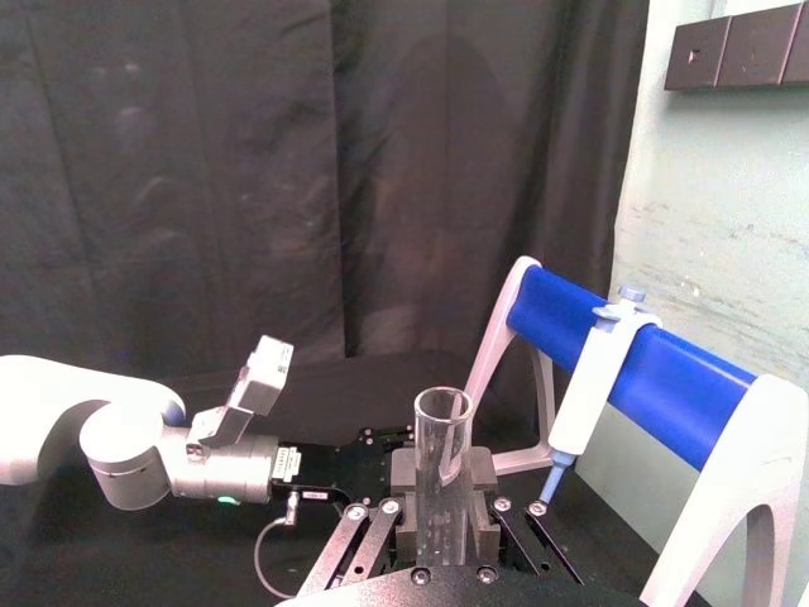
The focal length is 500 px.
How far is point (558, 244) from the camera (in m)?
0.889
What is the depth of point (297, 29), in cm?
67.2
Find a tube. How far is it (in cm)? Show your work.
Pixel: (443, 407)
Edges: (416, 476), (470, 476)
Apparent size = 470 − 416 = 54 px
Actual size ≈ 1.5 cm
Depth = focal length × actual size ÷ apparent size = 500 × 1.5 ÷ 54 = 13.9 cm
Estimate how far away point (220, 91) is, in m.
0.675
